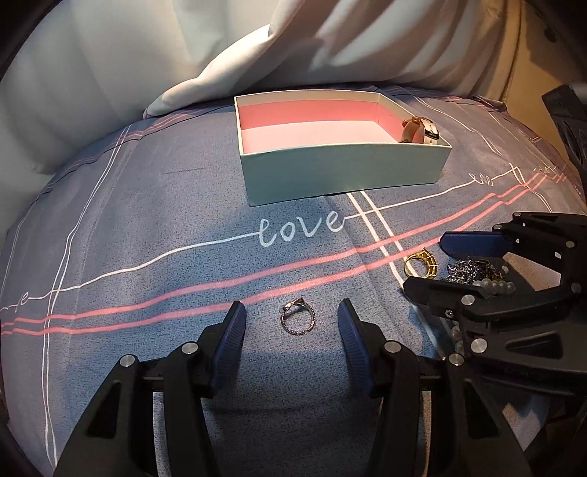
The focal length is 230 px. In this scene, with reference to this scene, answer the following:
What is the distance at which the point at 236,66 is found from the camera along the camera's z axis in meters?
0.225

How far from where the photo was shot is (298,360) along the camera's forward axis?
0.104 m

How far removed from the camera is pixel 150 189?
194mm

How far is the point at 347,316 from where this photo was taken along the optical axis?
0.102 meters

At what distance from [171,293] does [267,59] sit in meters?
0.348

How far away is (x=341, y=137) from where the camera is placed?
0.245m

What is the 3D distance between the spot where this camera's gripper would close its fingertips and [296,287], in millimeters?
12

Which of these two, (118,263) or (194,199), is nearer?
(118,263)

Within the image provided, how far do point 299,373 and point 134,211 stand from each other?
199mm

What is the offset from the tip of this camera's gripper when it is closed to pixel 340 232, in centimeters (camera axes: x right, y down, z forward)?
(3.4, -4.5, 2.7)

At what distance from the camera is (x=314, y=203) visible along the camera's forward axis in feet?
0.584

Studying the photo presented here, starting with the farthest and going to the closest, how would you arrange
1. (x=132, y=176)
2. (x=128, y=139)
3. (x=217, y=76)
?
(x=128, y=139), (x=217, y=76), (x=132, y=176)

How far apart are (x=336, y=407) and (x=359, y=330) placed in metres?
0.043

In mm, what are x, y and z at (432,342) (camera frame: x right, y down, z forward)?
(82, 56, 106)

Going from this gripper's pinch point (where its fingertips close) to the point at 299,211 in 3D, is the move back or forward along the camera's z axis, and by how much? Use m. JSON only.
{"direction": "forward", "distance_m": 0.040}

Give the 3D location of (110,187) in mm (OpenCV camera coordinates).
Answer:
(-235, -77, 212)

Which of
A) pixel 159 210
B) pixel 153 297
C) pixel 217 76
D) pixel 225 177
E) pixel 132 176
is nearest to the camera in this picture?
pixel 153 297

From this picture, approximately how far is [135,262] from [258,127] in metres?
0.214

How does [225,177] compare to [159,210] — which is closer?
[159,210]

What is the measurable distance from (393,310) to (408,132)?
189 millimetres

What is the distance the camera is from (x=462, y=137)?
0.797 feet

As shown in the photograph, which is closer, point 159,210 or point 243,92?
point 159,210

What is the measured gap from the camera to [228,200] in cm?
17.7

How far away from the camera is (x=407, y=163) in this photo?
0.172 meters

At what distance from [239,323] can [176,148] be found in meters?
0.247

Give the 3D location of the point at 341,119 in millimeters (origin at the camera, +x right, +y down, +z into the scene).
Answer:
(65, -175, 270)

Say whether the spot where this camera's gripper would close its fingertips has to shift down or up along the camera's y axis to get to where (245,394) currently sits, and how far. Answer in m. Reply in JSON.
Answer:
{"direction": "down", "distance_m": 0.038}
